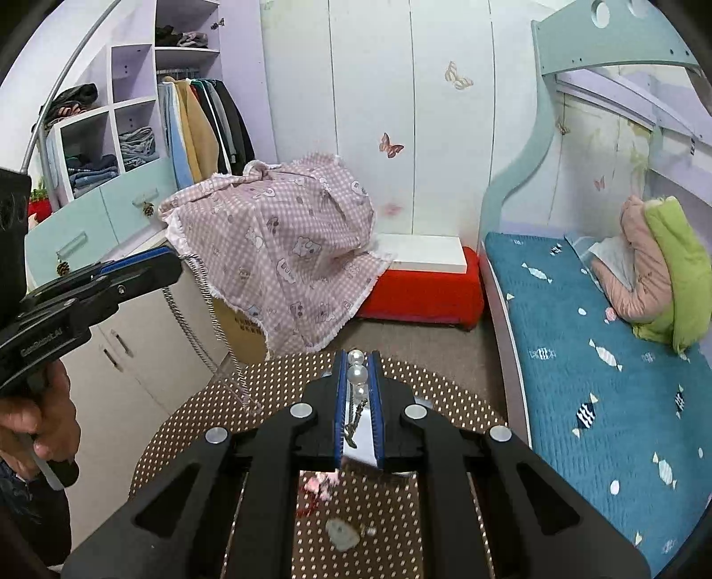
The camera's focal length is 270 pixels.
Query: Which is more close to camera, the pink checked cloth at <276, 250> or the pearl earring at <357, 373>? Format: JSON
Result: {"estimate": "pearl earring"}
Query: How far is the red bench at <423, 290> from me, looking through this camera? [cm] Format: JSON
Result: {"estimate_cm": 127.4}
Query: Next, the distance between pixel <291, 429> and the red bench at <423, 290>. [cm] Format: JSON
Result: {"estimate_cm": 125.3}
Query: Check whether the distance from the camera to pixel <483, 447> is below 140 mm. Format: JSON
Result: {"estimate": true}
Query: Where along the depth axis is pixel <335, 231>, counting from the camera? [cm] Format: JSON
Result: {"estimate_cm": 109.7}
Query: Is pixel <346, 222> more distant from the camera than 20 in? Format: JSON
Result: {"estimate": true}
